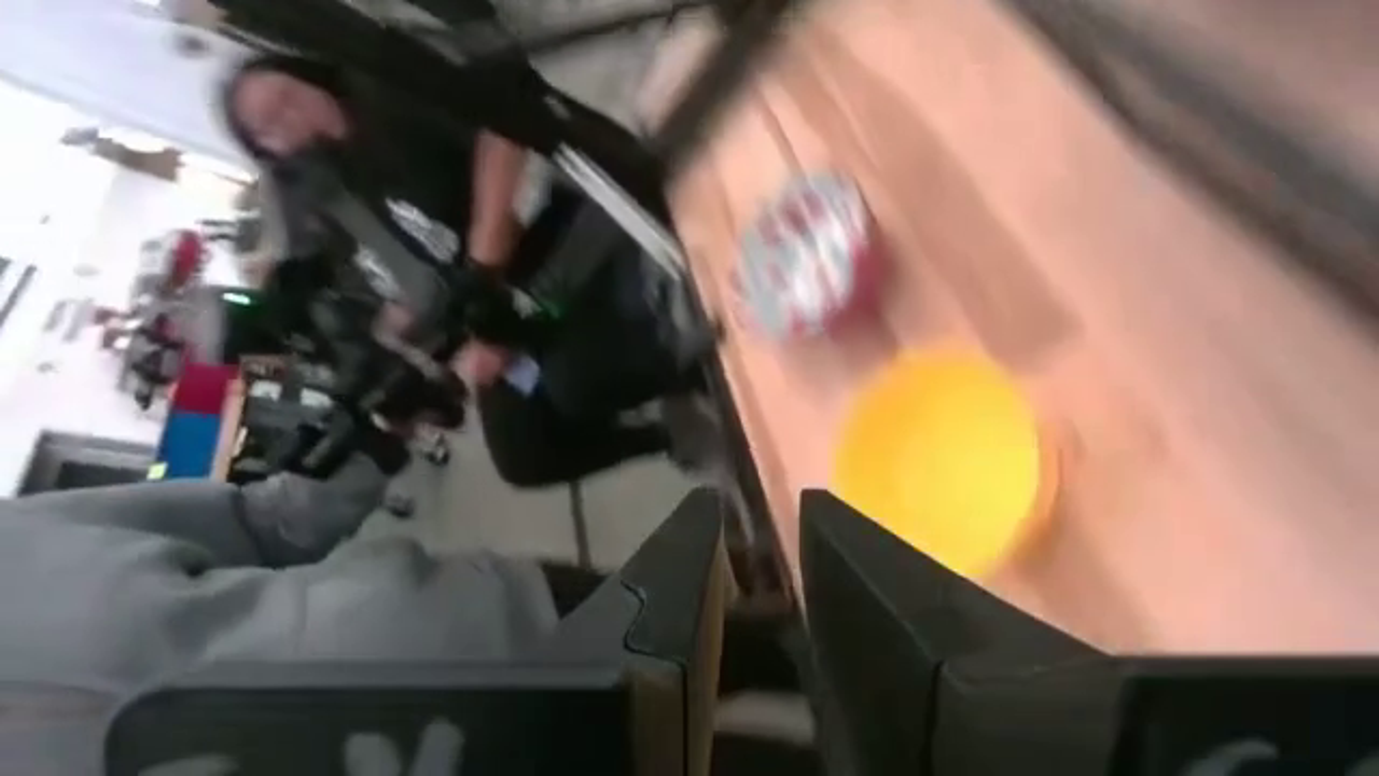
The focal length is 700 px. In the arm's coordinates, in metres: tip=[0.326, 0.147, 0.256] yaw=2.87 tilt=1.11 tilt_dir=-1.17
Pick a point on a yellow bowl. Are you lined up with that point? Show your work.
Yellow bowl: at (940, 462)
Going straight down, the gripper lands at: (1272, 620)
Offset right in the image ≈ -0.109 m
Offset up in the image ≈ 0.084 m
Image right, in the arm's axes = (cos(yaw), sin(yaw)) = (cos(2.87), sin(2.87)) = (-0.963, 0.268)
Image up, in the arm's axes = (-sin(yaw), cos(yaw)) = (-0.268, -0.963)
Move = offset right · image right + offset up · image up = -0.109 · (-0.963, 0.268) + 0.084 · (-0.268, -0.963) = (0.082, -0.110) m
New position = tip + move = (0.326, 0.147) + (0.082, -0.110) = (0.408, 0.037) m
Length of the move = √(0.082² + (-0.110)²) = 0.137 m
Lined up (within 0.02 m)? 0.137 ≥ 0.02, so no
